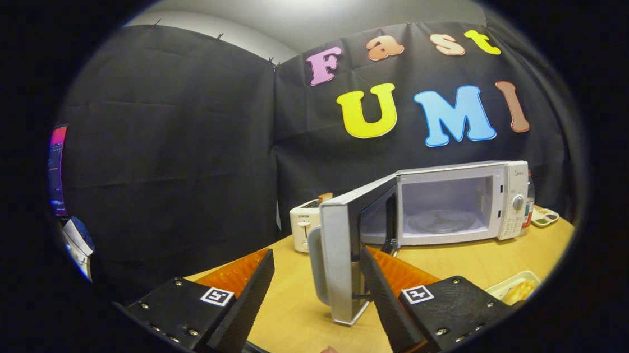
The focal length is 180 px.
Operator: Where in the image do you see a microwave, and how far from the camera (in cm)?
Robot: (458, 203), 51.4 centimeters
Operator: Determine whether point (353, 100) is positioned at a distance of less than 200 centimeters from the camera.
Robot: yes
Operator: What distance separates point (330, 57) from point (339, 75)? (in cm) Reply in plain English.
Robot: 20.2 centimeters or so.
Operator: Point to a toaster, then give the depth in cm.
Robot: (305, 224), 49.1 centimeters
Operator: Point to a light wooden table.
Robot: (458, 261)
